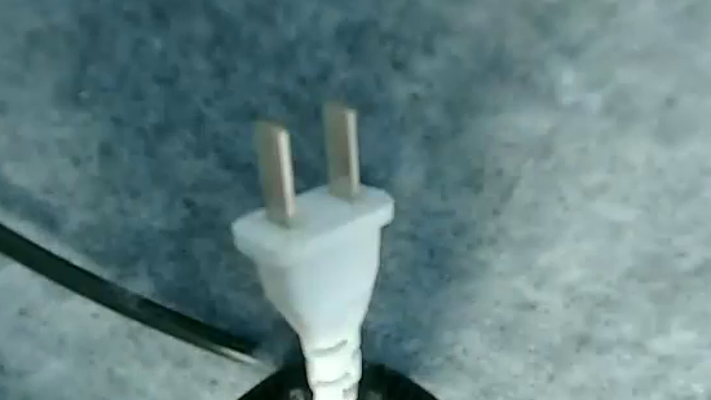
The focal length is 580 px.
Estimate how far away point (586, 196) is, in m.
0.09
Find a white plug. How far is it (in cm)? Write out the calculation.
Location: (312, 242)
Edge pixels: (234, 239), (377, 267)
Size in pixels = sqrt((377 - 234)**2 + (267 - 239)**2) = 146 px
Actual size ~ 2.3 cm
Depth = focal length * actual size / size in pixels = 580 * 2.3 / 146 = 9.1 cm
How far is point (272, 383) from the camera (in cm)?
11.1
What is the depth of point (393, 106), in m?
0.09
